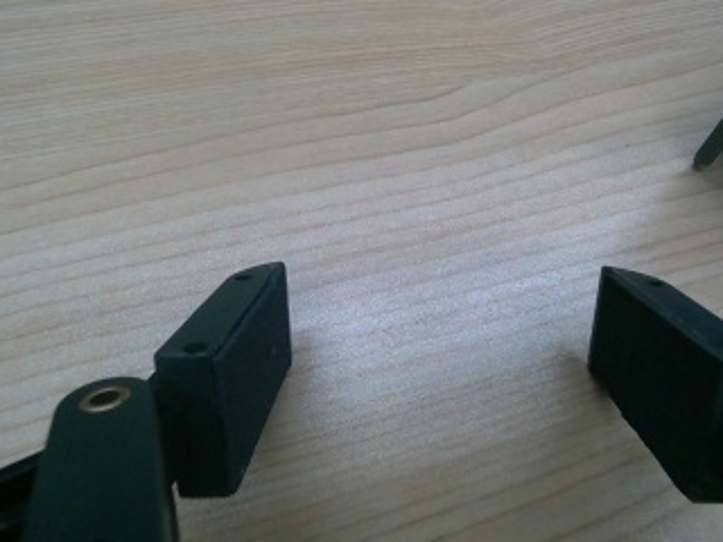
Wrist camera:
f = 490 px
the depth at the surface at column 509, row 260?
about 12.3 cm
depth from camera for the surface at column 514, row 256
about 12.4 cm
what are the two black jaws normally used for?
they're used to close around objects so they can be picked up and held.
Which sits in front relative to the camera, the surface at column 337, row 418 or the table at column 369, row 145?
the surface at column 337, row 418
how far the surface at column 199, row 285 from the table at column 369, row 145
about 6.1 cm
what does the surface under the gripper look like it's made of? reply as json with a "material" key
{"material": "wood or wood-look laminate"}
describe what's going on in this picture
a gripper with two black jaws is held open over a pale surface with a wavy grain pattern. there's nothing between the jaws, and the tip of something dark pokes in at the right edge.
